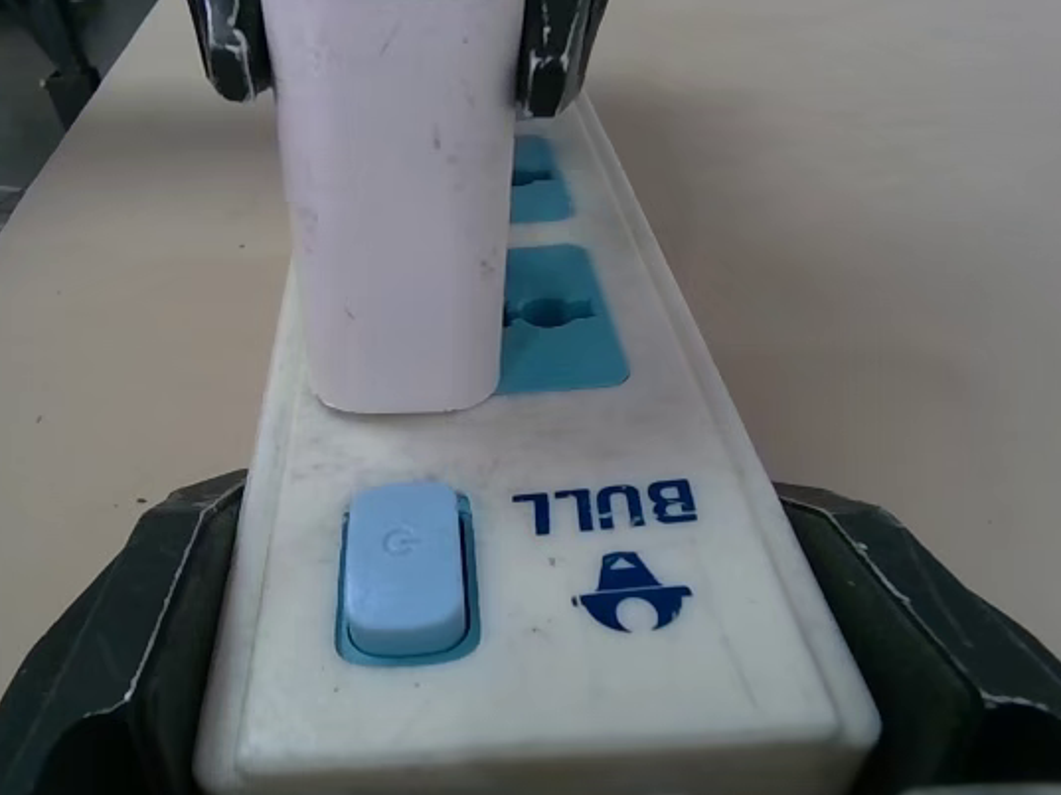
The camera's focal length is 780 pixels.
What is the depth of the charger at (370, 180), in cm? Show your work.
Real size ≈ 2.3 cm
Edge pixels: (285, 180), (510, 180)
Size in the image = 510 − 285 = 225 px
Distance = focal length × real size ÷ size in the image = 780 × 2.3 ÷ 225 = 8.0 cm
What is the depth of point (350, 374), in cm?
8.9
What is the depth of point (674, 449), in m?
0.085
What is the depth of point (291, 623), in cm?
7.2
